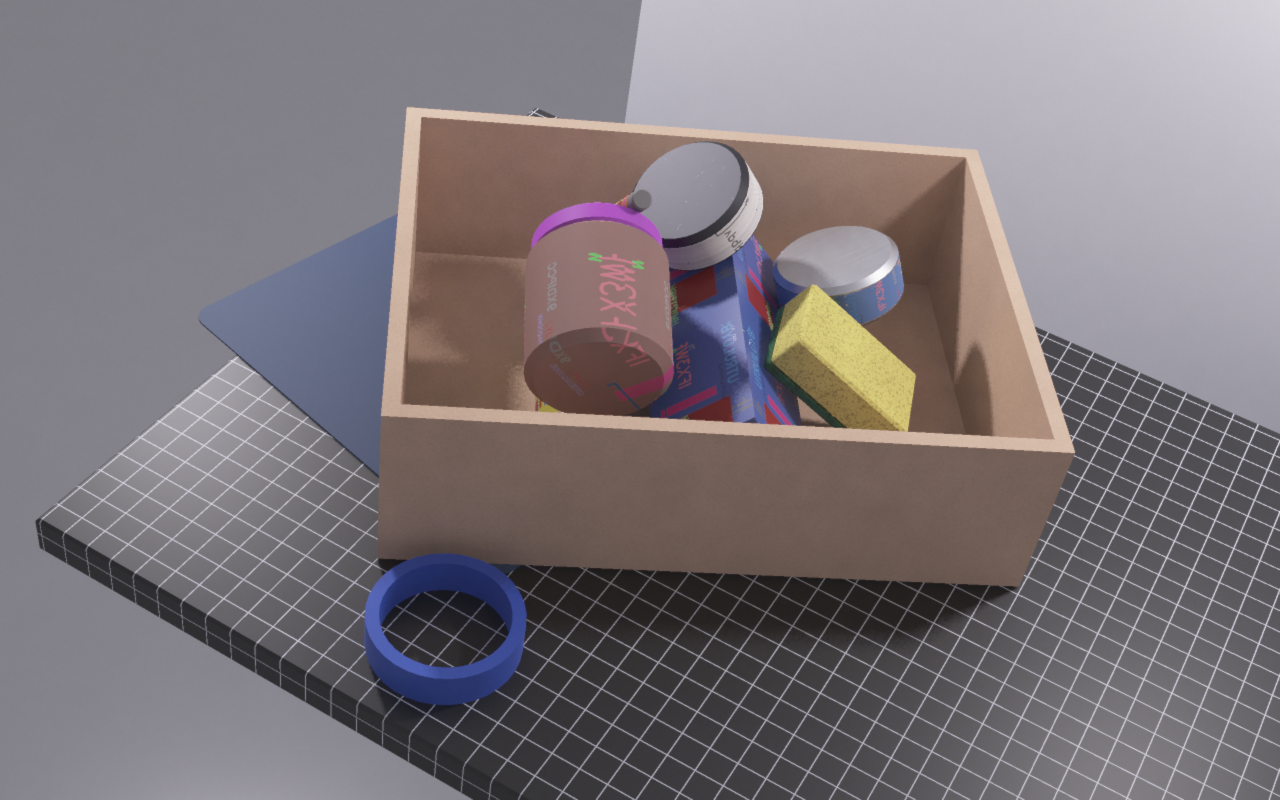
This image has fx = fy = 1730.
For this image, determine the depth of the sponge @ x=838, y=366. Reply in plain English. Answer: 107.4 cm from the camera.
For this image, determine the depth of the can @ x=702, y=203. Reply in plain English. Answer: 111.4 cm from the camera.
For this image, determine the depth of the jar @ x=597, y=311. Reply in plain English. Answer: 100.5 cm from the camera.
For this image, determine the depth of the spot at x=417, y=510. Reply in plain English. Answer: 101.3 cm from the camera.
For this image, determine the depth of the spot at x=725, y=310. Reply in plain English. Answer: 109.5 cm from the camera.
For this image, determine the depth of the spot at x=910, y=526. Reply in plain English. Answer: 104.4 cm from the camera.
